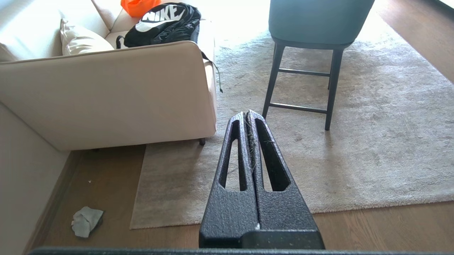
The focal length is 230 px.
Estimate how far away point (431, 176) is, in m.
1.093
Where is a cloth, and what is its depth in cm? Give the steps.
Position in the image: (87, 221)
Endpoints: (72, 219), (96, 225)
Apparent span = sqrt((96 - 72)^2 + (225 - 219)^2) = 25 px
Physical span: about 11.6 cm
Distance from the camera = focal length * physical span / apparent span = 230 * 11.6 / 25 = 106.7 cm
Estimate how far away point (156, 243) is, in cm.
100.3
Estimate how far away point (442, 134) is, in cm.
123.6
